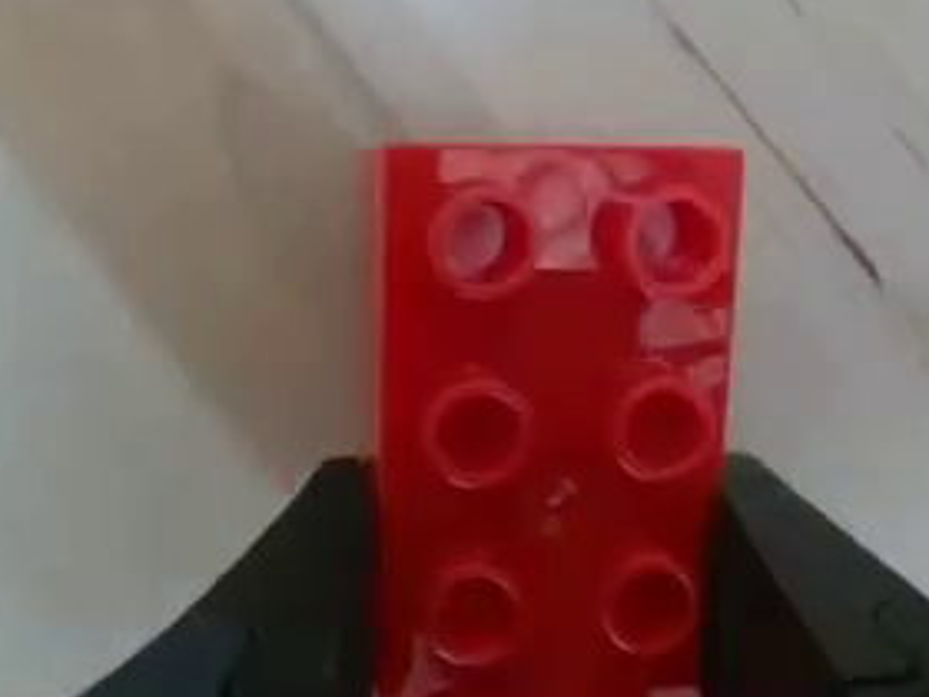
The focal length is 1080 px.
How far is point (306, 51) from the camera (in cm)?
11.0
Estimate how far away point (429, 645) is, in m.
0.090
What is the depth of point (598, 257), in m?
0.089
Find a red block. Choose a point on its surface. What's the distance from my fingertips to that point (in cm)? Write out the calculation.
Where the fingertips would meet: pixel (494, 513), depth ≈ 10.9 cm
Red block: pixel (555, 267), depth ≈ 8.9 cm
Ahead = object depth − fingertip depth = 8.9 − 10.9 = -2.0 cm
Right of the fingertips ≈ 0.3 cm
Down from the fingertips ≈ -2.4 cm
Total distance = √(ahead² + right² + down²) = √((-2.0)² + 0.3² + (-2.4)²) = 3.1 cm
